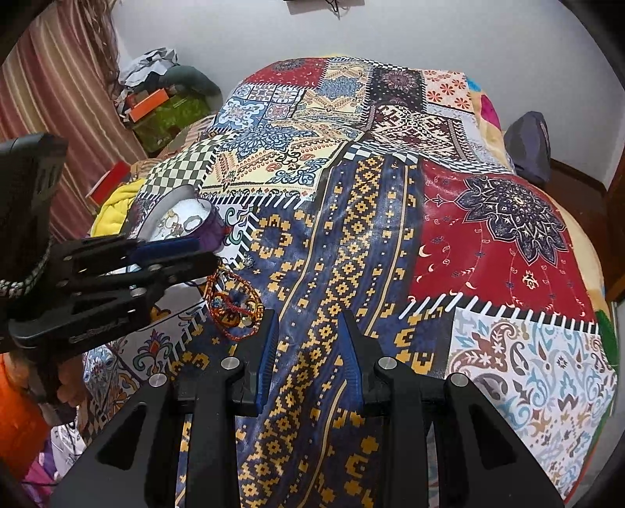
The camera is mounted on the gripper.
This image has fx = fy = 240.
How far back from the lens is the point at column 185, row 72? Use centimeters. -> I'd estimate 108.2 centimetres.
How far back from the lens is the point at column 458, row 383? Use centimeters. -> I'd estimate 6.1 centimetres.
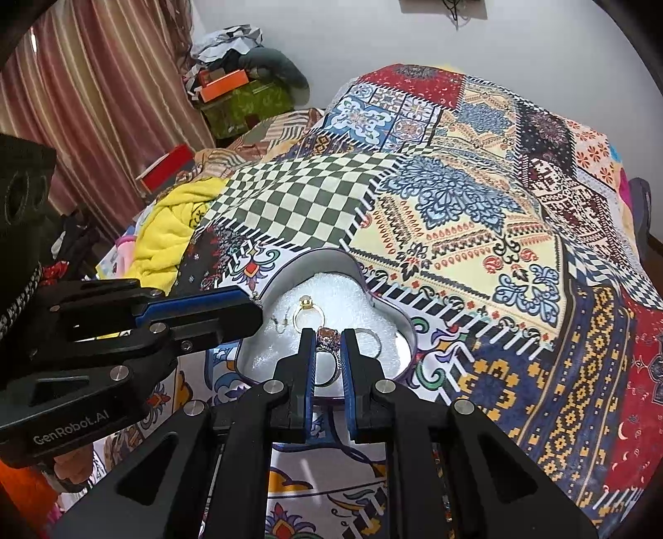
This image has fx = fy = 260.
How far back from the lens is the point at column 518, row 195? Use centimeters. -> I'd estimate 21.4 centimetres.
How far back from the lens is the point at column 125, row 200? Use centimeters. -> I'd estimate 122.2 centimetres.
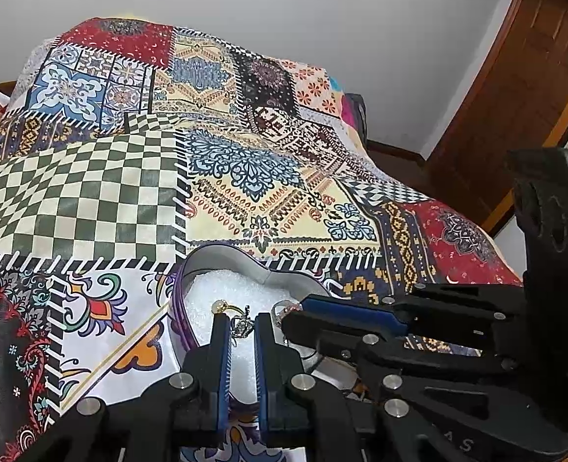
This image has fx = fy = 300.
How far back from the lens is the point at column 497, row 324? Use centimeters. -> I'd estimate 11.3 centimetres.
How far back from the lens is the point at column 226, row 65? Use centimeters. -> I'd estimate 57.0 centimetres.
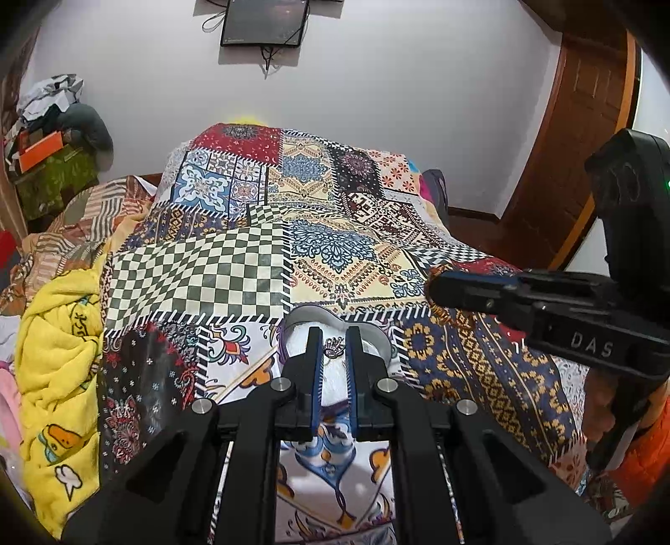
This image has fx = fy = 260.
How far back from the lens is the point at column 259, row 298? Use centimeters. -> I'd estimate 25.9 centimetres.
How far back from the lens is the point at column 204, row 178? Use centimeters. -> I'd estimate 47.5 centimetres.
